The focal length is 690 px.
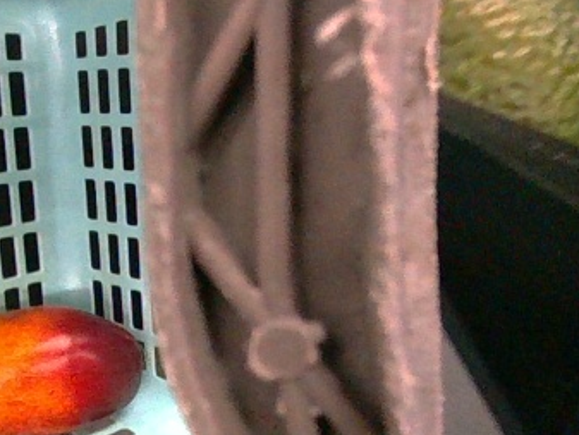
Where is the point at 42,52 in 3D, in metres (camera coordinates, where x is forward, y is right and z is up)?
(0.310, -0.115, 0.077)

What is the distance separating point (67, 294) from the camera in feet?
1.101

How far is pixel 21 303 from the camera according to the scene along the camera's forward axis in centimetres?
32.1

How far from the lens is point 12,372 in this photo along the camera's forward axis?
28.0cm

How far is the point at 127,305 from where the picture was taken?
324 mm

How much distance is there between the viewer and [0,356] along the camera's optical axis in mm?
280

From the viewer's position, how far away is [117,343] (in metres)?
0.308

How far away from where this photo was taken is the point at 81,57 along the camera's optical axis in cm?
30.8

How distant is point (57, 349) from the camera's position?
290mm

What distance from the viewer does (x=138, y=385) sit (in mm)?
313

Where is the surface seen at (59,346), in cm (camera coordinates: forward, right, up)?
(29.1, -10.1, -5.7)
